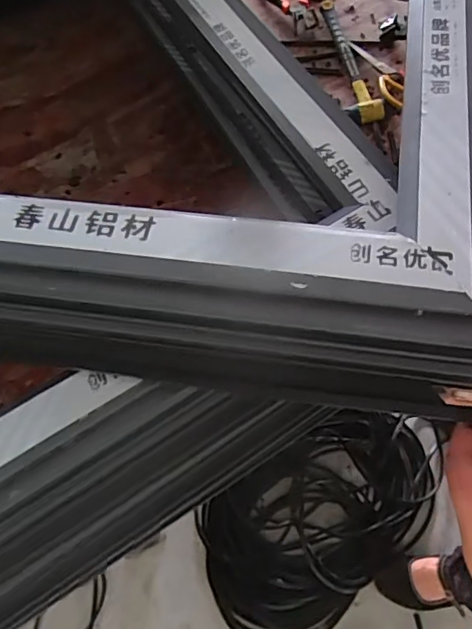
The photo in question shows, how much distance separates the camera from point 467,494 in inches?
10.12

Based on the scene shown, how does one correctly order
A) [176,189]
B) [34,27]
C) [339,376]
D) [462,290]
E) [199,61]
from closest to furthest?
[462,290] → [339,376] → [199,61] → [176,189] → [34,27]

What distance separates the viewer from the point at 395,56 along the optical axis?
0.766 m

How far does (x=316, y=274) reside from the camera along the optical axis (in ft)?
0.772

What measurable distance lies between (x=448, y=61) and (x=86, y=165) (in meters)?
0.608

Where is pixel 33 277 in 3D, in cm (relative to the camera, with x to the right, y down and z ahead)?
(-9.6, -2.0, 26.6)

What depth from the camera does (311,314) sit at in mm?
242

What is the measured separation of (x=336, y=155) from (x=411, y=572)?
3.594 ft

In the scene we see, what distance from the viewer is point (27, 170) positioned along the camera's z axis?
75.0 centimetres

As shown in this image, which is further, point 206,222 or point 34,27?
point 34,27

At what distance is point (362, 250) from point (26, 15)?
960mm

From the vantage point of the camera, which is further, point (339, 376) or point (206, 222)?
point (339, 376)

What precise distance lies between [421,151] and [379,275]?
7.4 centimetres

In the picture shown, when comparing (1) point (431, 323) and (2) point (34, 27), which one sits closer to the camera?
(1) point (431, 323)

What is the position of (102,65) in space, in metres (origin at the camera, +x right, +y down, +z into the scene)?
(-0.217, -0.407, 0.828)

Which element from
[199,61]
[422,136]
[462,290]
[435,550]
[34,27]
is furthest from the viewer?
[435,550]

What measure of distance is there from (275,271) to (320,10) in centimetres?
75.3

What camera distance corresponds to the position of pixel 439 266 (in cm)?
22.7

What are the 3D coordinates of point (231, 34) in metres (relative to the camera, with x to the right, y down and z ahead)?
(-0.004, -0.229, 0.401)

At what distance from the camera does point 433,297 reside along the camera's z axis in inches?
8.84

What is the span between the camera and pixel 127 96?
0.803 meters

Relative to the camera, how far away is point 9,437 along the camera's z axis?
318 millimetres

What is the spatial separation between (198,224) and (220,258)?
0.024m
